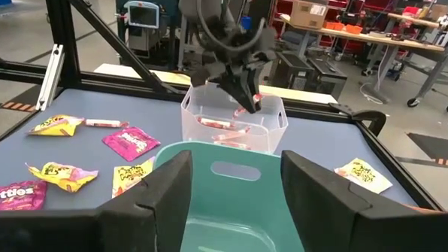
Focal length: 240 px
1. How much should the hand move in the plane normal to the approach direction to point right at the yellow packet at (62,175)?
left by 21.8 cm, down by 13.3 cm
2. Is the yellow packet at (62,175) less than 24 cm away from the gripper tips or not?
no
